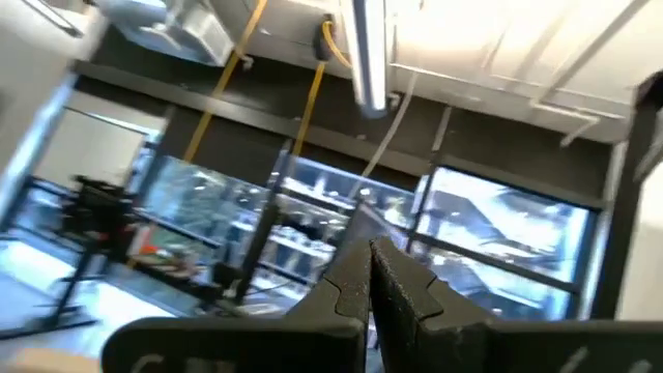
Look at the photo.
From where the picture was taken, the spot at (514, 273) is about 10.5 feet away.
The estimated depth of the spot at (429, 224) from the camera is 11.1 feet.
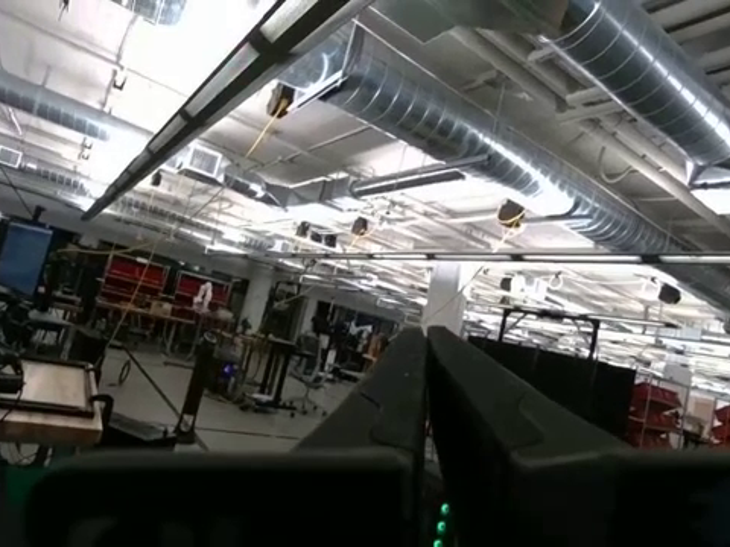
From where the picture was taken, the spot at (169, 283) is about 18.5 feet away.
The estimated depth of the spot at (574, 193) from the camera is 12.3 feet.
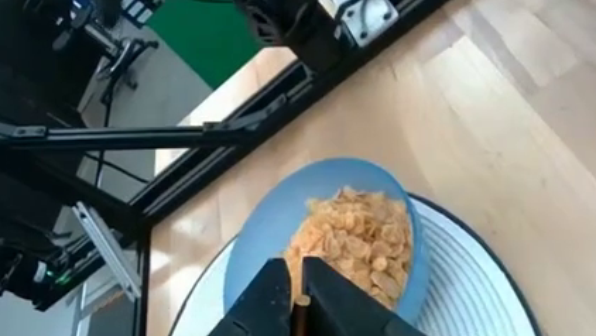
From where the picture was taken, the spot at (438, 326) is about 1.0 feet away.
The estimated depth of the spot at (328, 165) from the camera is 1.2 feet.
